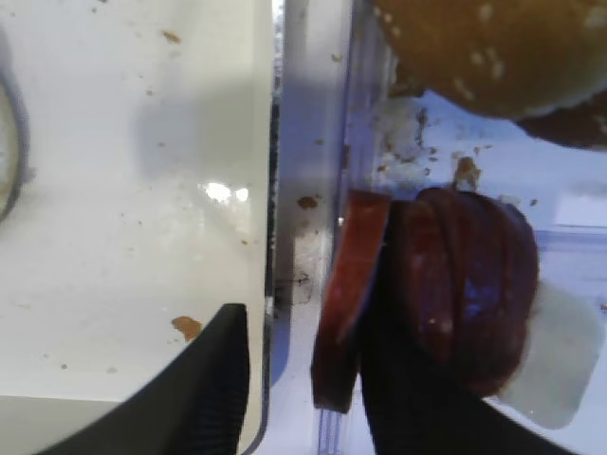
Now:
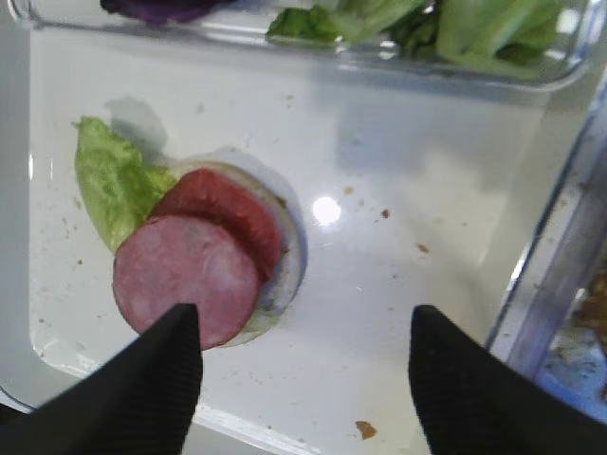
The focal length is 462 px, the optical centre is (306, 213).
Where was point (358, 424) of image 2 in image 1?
[175, 322]
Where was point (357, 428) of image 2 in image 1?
[175, 329]
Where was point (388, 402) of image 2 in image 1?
[202, 280]
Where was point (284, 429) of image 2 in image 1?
[85, 363]
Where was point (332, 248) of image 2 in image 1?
[48, 72]
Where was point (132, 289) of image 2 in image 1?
out of view
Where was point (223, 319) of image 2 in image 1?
out of view
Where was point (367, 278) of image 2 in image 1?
[113, 106]
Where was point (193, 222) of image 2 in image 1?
out of view
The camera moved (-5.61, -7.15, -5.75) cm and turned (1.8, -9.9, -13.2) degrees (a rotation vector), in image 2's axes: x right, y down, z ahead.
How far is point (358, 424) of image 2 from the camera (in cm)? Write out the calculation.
Match in image 1: (175, 322)
Lens distortion: small
Without the rotation = (175, 322) rotated by (-1.8, 9.9, 13.2) degrees = (235, 310)
Parallax in x = 235 − 358 = -123 px
Pixels from centre = 235 − 306 = -71 px
Depth = (focal length × move right − pixels from centre × move ahead) ÷ parallax = (462 × (-5.61) − (-71) × (-5.75)) ÷ (-123) = (-2591.82 − 408.25) ÷ (-123) = -3000.07 ÷ (-123) = 24.4 cm
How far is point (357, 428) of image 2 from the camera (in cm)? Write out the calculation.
Match in image 1: (175, 329)
Lens distortion: small
Without the rotation = (175, 329) rotated by (-1.8, 9.9, 13.2) degrees = (233, 317)
Parallax in x = 233 − 357 = -124 px
Pixels from centre = 233 − 306 = -73 px
Depth = (focal length × move right − pixels from centre × move ahead) ÷ parallax = (462 × (-5.61) − (-73) × (-5.75)) ÷ (-124) = (-2591.82 − 419.75) ÷ (-124) = -3011.57 ÷ (-124) = 24.3 cm
